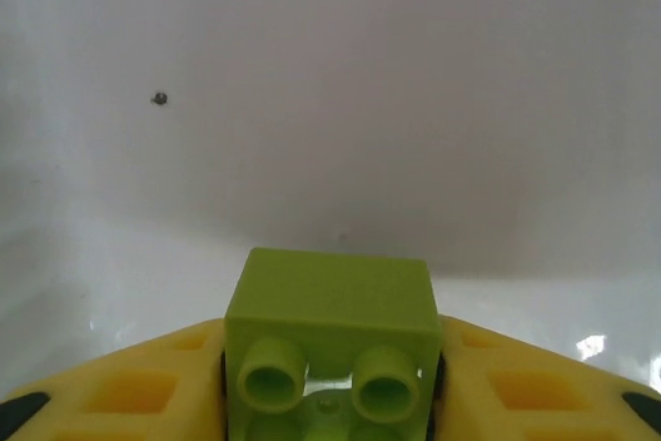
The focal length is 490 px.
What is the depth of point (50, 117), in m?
0.107
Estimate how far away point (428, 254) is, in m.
0.105
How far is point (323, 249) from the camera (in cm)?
10.9
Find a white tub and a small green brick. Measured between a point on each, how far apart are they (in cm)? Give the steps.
White tub: pixel (450, 62), depth ≈ 9.4 cm
Small green brick: pixel (317, 321), depth ≈ 7.0 cm
Offset across the image ≈ 4.9 cm
Depth offset = 9.4 - 7.0 = 2.4 cm
Distance = sqrt(offset across the image^2 + depth offset^2) = sqrt(4.9^2 + 2.4^2) = 5.5 cm
